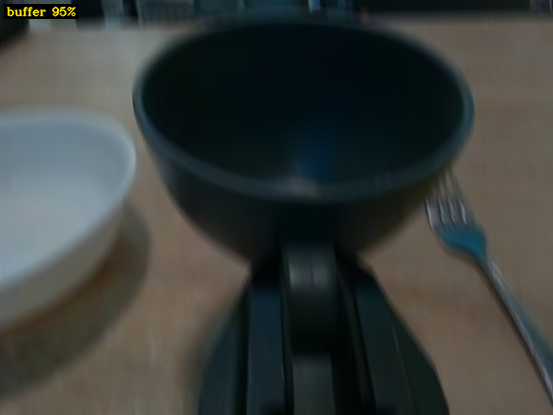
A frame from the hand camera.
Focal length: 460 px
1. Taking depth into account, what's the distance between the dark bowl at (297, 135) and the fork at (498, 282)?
107 millimeters
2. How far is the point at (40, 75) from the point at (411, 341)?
444 millimeters
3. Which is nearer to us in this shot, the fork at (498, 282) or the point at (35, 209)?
the fork at (498, 282)
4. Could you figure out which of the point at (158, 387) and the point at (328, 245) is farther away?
the point at (158, 387)
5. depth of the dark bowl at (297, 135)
167 millimeters
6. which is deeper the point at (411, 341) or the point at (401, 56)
the point at (401, 56)
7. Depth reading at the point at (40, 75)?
420 millimeters
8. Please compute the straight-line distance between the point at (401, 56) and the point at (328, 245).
72 millimeters
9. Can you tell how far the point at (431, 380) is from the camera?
73 millimeters
